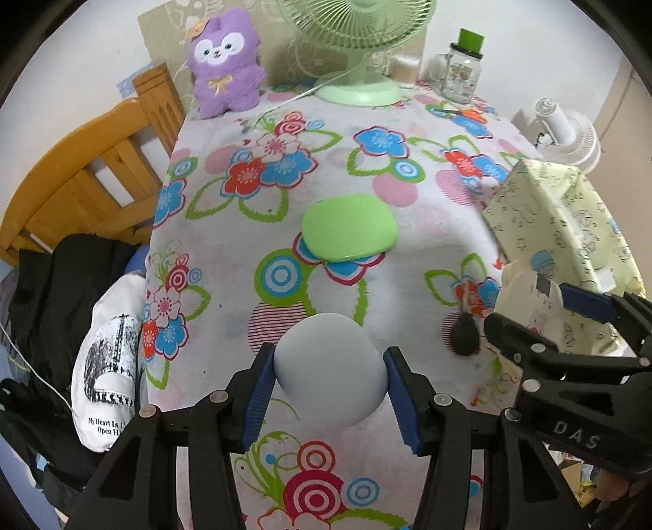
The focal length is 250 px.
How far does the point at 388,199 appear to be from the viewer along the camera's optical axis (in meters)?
0.261

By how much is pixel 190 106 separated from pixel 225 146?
0.792 feet

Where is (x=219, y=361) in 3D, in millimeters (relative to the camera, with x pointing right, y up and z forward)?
(-93, -66, 194)

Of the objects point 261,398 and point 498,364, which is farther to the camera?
point 498,364

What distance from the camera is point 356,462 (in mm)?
161

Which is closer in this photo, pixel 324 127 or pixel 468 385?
pixel 468 385

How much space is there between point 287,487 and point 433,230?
28.1cm

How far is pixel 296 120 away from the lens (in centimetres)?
33.5

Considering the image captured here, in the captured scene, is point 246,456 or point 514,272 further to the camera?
point 246,456

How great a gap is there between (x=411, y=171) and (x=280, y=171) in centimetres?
16.4

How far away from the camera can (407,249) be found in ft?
0.773

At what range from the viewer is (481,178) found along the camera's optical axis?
28.3cm

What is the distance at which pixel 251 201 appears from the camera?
263 mm

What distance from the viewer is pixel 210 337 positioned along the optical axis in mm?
203

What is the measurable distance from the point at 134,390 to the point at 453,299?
0.485 metres

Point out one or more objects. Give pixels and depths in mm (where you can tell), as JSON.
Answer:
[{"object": "floral tablecloth", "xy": [228, 285], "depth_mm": 222}, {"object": "green rounded-square lid", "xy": [350, 232], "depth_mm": 237}, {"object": "wooden chair", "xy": [82, 171]}]

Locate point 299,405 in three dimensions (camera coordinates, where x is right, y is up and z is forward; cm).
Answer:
(-1.3, -5.3, 10.1)

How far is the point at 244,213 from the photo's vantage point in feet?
0.843
